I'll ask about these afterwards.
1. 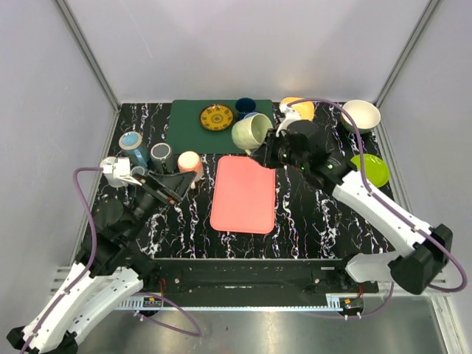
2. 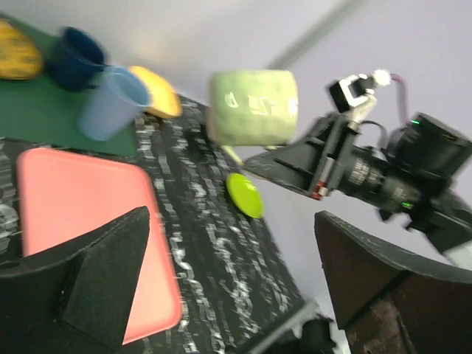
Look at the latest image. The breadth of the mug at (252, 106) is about 3.6 inches.
